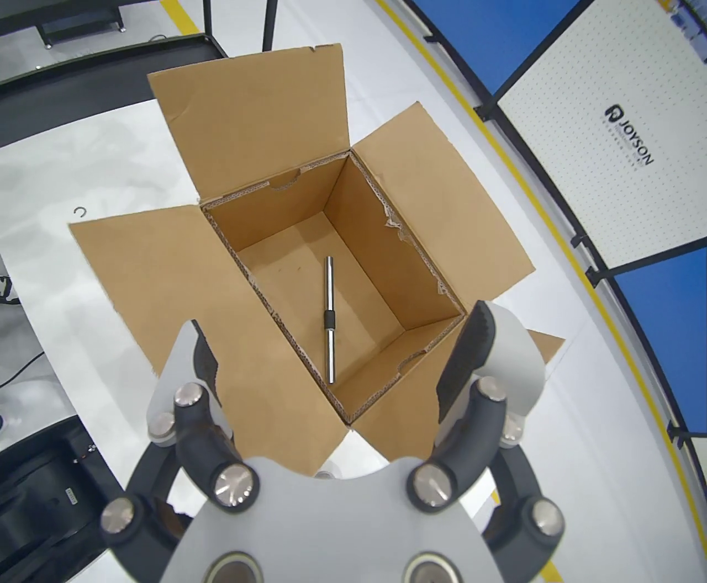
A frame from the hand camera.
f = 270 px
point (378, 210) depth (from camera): 396mm
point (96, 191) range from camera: 408mm
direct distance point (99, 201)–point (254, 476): 546mm
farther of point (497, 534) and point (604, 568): point (604, 568)
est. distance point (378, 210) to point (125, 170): 431mm
